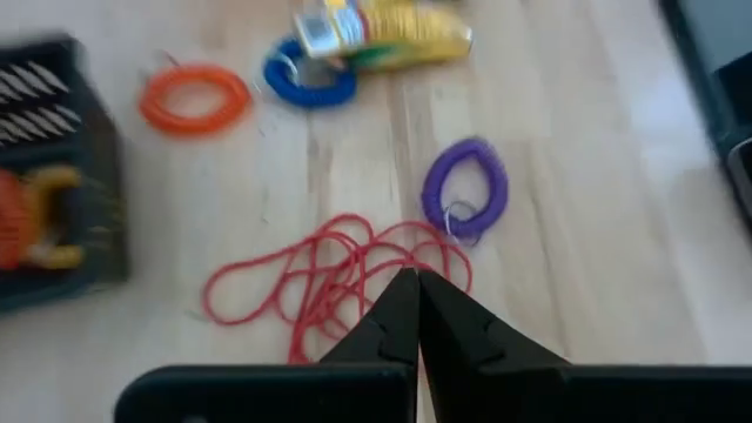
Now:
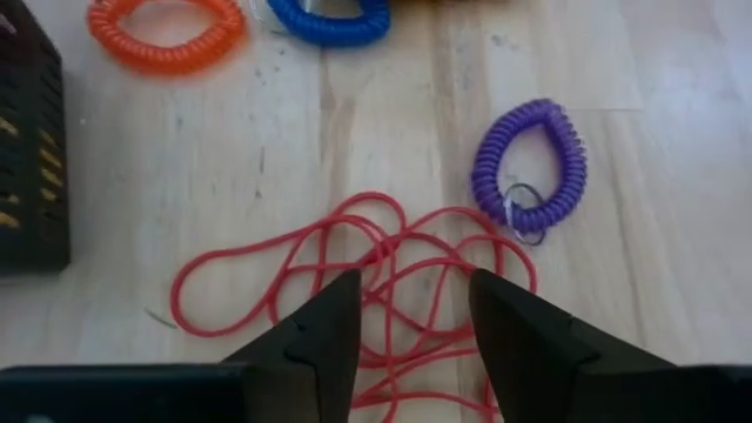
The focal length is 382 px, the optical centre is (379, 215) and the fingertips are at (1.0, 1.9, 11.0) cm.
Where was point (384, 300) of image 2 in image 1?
[358, 292]
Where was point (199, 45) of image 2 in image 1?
[217, 115]
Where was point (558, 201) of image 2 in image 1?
[489, 211]
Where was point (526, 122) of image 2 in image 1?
[463, 154]
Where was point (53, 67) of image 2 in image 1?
[114, 139]
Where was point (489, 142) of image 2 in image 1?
[434, 171]
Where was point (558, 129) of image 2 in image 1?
[487, 158]
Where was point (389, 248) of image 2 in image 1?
[360, 254]
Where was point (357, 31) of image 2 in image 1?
[333, 97]
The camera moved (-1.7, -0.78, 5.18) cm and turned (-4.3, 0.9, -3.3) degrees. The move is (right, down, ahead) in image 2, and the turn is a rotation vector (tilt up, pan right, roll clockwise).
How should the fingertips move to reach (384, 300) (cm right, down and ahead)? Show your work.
Same point in image 1: (358, 292)
Lens distortion: small
Without the rotation = (358, 292) rotated by (4.3, -0.9, 3.3) degrees = (349, 261)
Shift in y = 261 - 300 = -39 px
Pixels from centre = 261 - 215 = 46 px
Depth = (focal length × move down - pixels from centre × move ahead) / shift = (382 × (-0.78) - 46 × 5.18) / (-39) = (-297.96 - 238.28) / (-39) = -536.24 / (-39) = 13.7 cm
Right of the camera = (x - centre x) × depth / focal length = (384 - 379) × 13.7 / 382 = 0.2 cm
Down from the camera = (y - centre y) × depth / focal length = (300 - 215) × 13.7 / 382 = 3.0 cm
Offset = (right, down, depth) - fingertips = (0.2, 3.0, 13.7) - (1.0, 1.9, 11.0) = (-0.8, 1.1, 2.7) cm
Would closing now pinch that exact spot? no
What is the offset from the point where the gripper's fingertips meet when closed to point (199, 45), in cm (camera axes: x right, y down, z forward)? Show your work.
Same point in image 1: (217, 115)
Lens distortion: small
Without the rotation = (217, 115) rotated by (4.3, -0.9, 3.3) degrees = (213, 73)
Shift in y = 73 - 45 = 28 px
Pixels from centre = 73 - 215 = -142 px
Depth = (focal length × move down - pixels from centre × move ahead) / shift = (382 × (-0.78) - (-142) × 5.18) / 28 = (-297.96 - (-735.56)) / 28 = 437.6 / 28 = 15.6 cm
Right of the camera = (x - centre x) × depth / focal length = (199 - 379) × 15.6 / 382 = -7.4 cm
Down from the camera = (y - centre y) × depth / focal length = (45 - 215) × 15.6 / 382 = -6.9 cm
Offset = (right, down, depth) - fingertips = (-7.4, -6.9, 15.6) - (1.0, 1.9, 11.0) = (-8.4, -8.8, 4.6) cm
Would closing now pinch that exact spot? no
